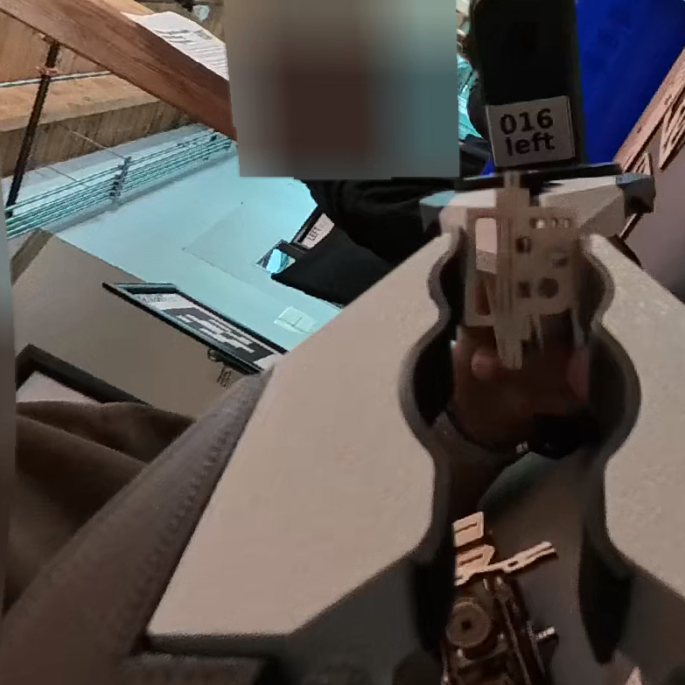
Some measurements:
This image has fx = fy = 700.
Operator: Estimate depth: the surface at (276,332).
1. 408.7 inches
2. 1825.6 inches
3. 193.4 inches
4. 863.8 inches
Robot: 3
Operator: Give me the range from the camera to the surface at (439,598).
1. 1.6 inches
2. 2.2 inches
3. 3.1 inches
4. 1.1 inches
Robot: 3
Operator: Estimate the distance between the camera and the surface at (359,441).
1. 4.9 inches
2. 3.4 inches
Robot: 2
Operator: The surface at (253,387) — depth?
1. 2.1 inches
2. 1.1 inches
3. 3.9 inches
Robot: 3
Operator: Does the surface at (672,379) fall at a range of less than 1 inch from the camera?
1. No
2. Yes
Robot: 1
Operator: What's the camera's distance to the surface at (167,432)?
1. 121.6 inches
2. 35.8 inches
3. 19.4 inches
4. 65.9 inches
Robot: 3
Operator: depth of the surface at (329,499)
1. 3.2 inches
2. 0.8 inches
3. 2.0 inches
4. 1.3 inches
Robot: 1
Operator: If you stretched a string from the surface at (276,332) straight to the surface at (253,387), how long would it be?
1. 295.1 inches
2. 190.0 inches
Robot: 2
